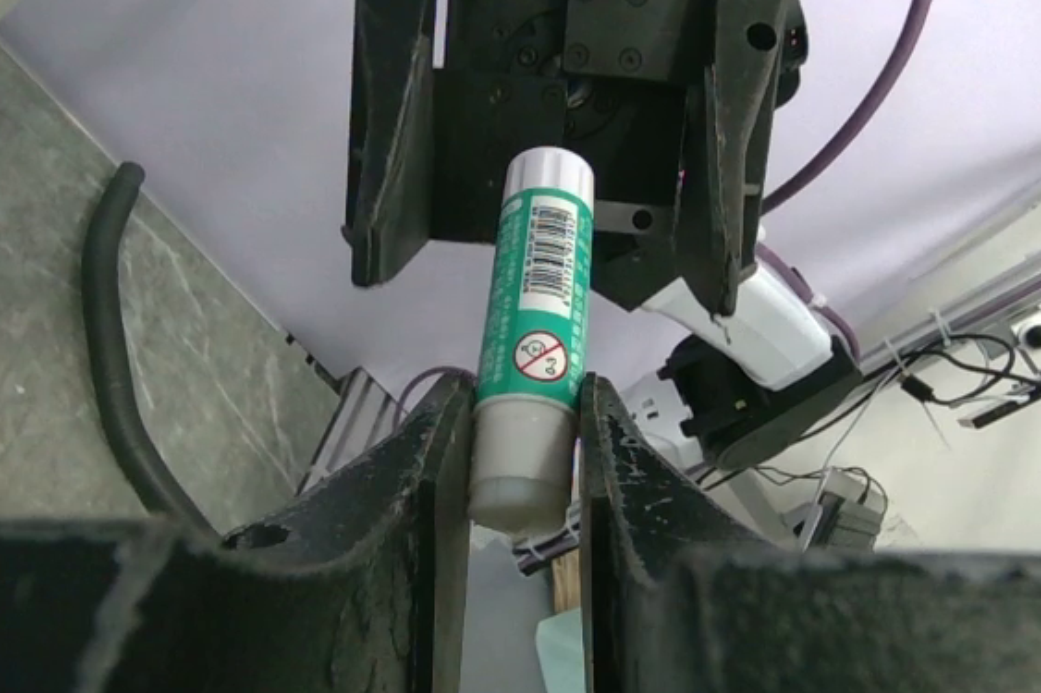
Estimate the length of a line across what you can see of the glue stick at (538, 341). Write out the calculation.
True size ≈ 1.7 cm
Opposite edges: (485, 337), (583, 345)
Apparent size = √((583 - 485)² + (345 - 337)²) = 98 px
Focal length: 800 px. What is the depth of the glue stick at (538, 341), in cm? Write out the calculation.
Distance from the camera = focal length · true size / apparent size = 800 · 1.7 / 98 = 13.9 cm
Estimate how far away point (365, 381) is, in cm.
87.7
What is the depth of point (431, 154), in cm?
21.9
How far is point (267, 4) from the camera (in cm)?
71.9
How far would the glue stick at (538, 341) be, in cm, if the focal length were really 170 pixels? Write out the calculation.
Distance from the camera = focal length · true size / apparent size = 170 · 1.7 / 98 = 2.9 cm
